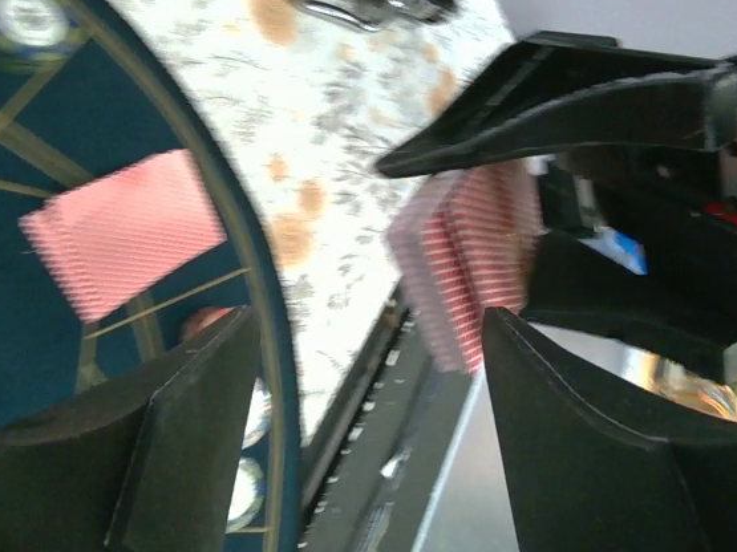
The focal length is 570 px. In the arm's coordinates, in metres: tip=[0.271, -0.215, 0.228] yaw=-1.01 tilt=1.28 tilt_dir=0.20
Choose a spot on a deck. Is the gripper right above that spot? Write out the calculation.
Deck: pixel (473, 262)
Where the gripper would land: (49, 339)
Error right in the picture ≈ 0.057 m
Error up in the picture ≈ 0.022 m
Picture right, in the arm's axes = (cos(yaw), sin(yaw)) = (cos(-1.01), sin(-1.01)) = (0.532, -0.847)
Picture up, in the arm's axes = (-sin(yaw), cos(yaw)) = (0.847, 0.532)
Move = error right · picture right + error up · picture up = 0.057 · (0.532, -0.847) + 0.022 · (0.847, 0.532) = (0.049, -0.037) m
New position = tip + move = (0.271, -0.215) + (0.049, -0.037) = (0.320, -0.252) m
Distance to move = √(0.049² + (-0.037)²) = 0.061 m
Lined up (within 0.02 m)? 0.061 ≥ 0.02, so no
